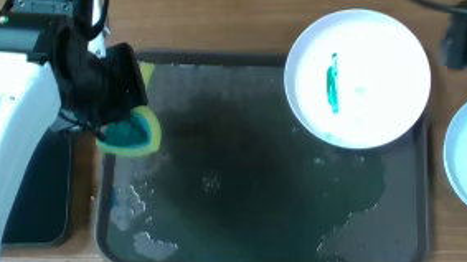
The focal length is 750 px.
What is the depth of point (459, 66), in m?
0.782
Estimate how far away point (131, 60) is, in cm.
74.4
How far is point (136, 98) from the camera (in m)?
0.742
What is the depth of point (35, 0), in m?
0.628
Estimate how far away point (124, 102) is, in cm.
74.3
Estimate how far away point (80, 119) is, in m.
0.749
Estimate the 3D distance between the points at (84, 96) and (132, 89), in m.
0.068
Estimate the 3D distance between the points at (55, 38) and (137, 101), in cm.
18.1
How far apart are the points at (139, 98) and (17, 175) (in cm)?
23.3
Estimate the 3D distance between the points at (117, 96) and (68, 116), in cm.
5.4
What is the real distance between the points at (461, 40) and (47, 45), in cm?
42.6
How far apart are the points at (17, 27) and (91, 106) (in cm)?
15.6
